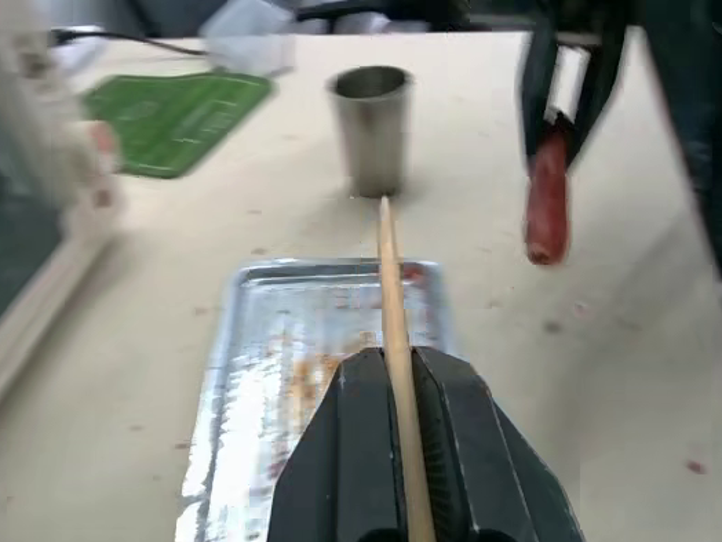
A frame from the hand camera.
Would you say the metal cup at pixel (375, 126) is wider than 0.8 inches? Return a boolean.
True
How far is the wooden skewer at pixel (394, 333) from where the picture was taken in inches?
About 3.9 inches
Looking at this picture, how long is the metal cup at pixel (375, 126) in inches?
About 3.9 inches
